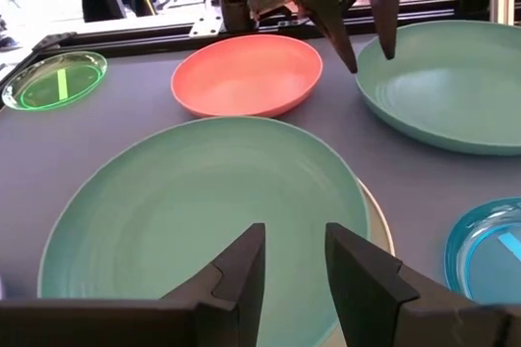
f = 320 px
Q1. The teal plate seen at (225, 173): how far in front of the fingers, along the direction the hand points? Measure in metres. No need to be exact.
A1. Moving straight along its axis, the tool tip reaches the level of the teal plate seen at (225, 173) after 0.21 metres.

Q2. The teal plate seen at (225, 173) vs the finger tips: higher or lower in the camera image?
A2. The teal plate seen at (225, 173) is higher in the camera image.

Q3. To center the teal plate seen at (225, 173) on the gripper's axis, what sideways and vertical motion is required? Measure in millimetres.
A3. To line the gripper up with the teal plate seen at (225, 173) in its own frame, it should move 50 millimetres left and 47 millimetres down.

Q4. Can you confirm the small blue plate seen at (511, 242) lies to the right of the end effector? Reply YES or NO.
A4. YES

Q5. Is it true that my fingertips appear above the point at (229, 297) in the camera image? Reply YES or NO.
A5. YES.

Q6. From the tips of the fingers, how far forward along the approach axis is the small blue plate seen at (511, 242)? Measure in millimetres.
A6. Depth-wise, along the approach, the small blue plate seen at (511, 242) lies in front of the fingers by 121 millimetres.

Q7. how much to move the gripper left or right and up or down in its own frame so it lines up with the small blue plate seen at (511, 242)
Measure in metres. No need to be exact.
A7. To center the small blue plate seen at (511, 242) on the tool axis, the gripper moves 0.18 metres right and 0.08 metres down.

